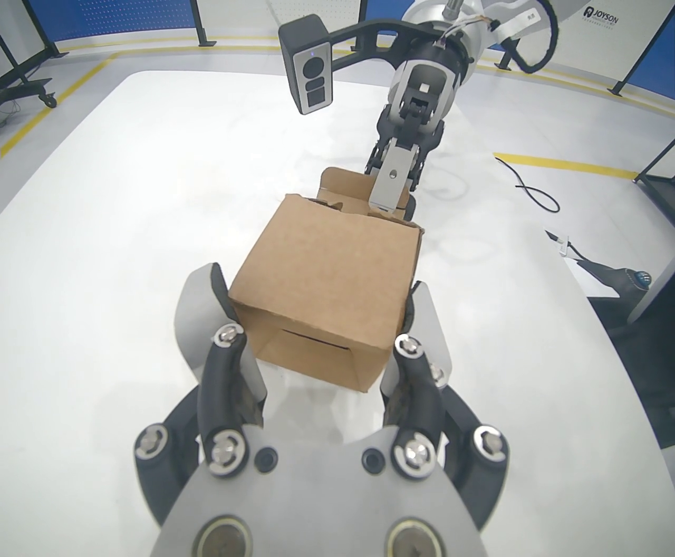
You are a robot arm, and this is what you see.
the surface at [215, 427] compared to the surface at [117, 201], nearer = the surface at [215, 427]
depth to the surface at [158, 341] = 7 in
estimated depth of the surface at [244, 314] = 5 in
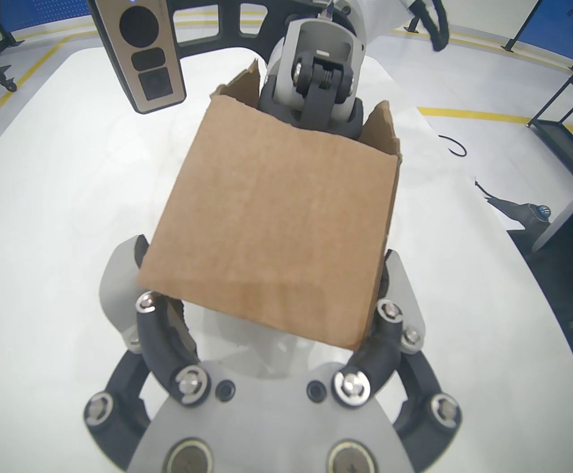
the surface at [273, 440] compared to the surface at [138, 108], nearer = the surface at [273, 440]
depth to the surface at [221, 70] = 13 in
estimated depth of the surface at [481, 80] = 70 in
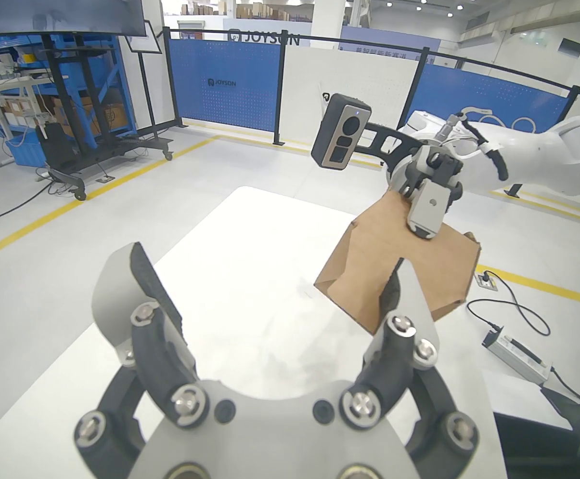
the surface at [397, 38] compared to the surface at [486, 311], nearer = the surface at [486, 311]
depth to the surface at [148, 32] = 84 in
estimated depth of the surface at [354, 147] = 10 in
